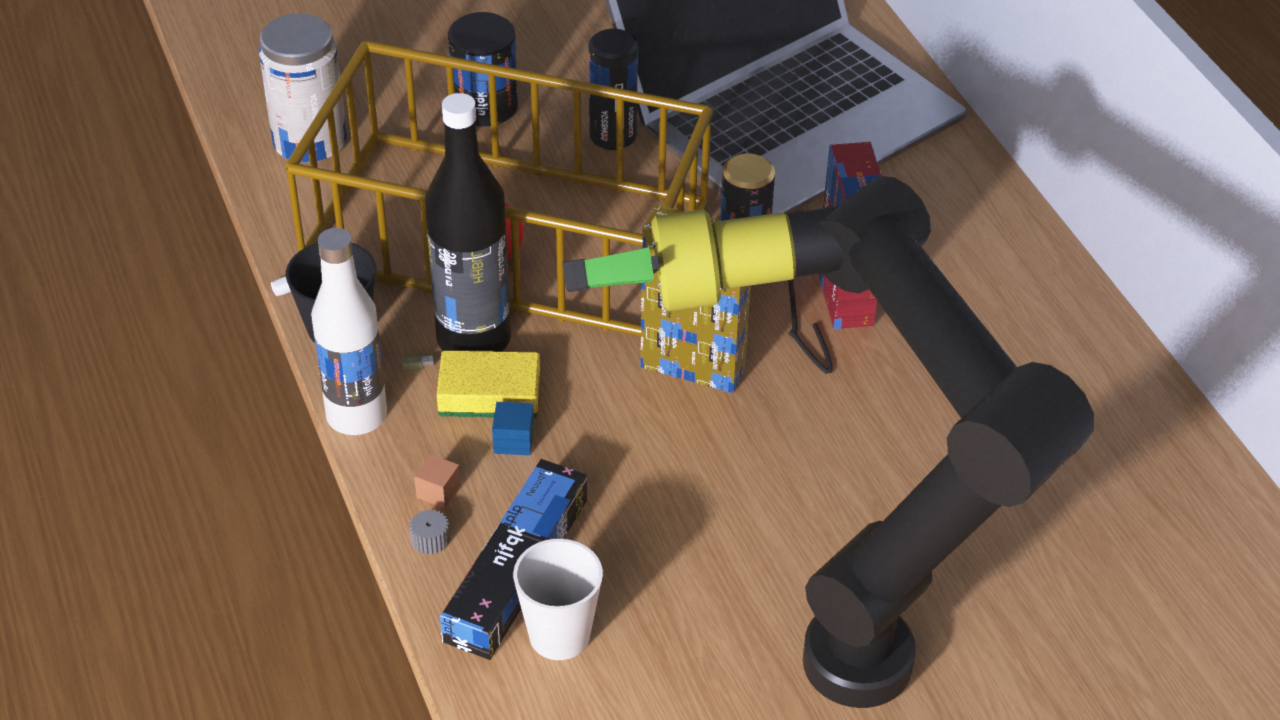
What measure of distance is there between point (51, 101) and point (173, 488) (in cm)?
96.0

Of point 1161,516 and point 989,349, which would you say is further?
point 1161,516

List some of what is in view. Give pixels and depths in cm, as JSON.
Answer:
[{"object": "can", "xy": [488, 48], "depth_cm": 227.9}, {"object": "jar", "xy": [300, 81], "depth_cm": 222.1}]

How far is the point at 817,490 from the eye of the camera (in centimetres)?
198.9

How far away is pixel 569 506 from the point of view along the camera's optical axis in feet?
6.326

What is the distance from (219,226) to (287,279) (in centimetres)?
145.1

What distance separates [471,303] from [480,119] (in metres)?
0.371

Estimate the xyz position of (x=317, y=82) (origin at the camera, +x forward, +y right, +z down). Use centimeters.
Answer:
(223.1, -34.4, -29.6)

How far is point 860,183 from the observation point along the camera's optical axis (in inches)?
80.15

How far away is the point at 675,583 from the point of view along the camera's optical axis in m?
1.910

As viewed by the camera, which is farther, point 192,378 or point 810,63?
point 192,378

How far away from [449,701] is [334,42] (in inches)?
30.97

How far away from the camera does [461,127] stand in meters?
1.913

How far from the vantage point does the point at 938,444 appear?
6.665 ft

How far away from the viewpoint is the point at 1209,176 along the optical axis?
77.43 inches

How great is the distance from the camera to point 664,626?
1876mm

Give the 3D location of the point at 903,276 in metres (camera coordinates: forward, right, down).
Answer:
(1.707, 0.215, -0.068)

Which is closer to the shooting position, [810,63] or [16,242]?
[810,63]
